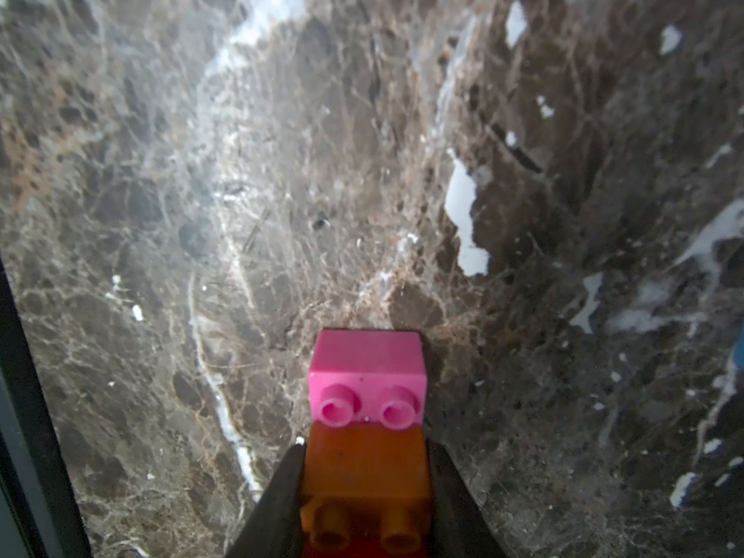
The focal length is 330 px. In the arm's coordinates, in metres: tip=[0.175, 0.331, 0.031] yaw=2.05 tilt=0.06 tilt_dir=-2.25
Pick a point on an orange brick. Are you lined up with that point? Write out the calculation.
Orange brick: at (363, 458)
Going straight down, the gripper lands at: (362, 461)
Error right in the picture ≈ 0.000 m
Error up in the picture ≈ 0.013 m
Picture right, in the arm's axes = (cos(yaw), sin(yaw)) = (cos(2.05), sin(2.05)) = (-0.461, 0.887)
Picture up, in the arm's axes = (-sin(yaw), cos(yaw)) = (-0.887, -0.461)
Move = error right * picture right + error up * picture up = 0.000 * (-0.461, 0.887) + 0.013 * (-0.887, -0.461) = (-0.012, -0.006) m
Goal = tip + move = (0.175, 0.331) + (-0.012, -0.006) = (0.163, 0.325) m
Length of the move = sqrt((-0.012)^2 + (-0.006)^2) = 0.013 m
Lined up (within 0.02 m)? 0.013 < 0.02, so yes
